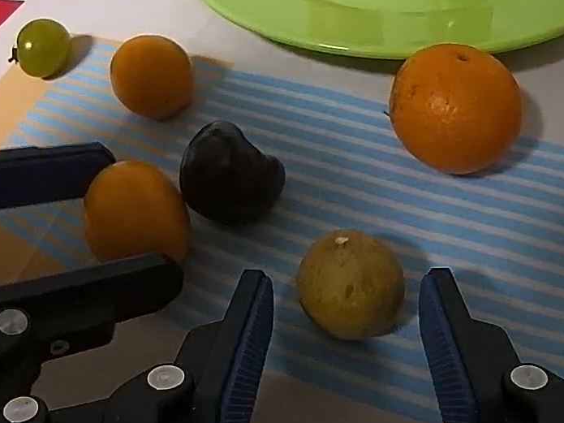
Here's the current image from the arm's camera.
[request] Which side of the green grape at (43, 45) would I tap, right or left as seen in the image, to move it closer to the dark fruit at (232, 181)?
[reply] Left
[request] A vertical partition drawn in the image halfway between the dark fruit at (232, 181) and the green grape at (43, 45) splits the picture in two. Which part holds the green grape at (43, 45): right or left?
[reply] Left
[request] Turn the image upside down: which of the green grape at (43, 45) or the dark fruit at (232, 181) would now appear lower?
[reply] The green grape
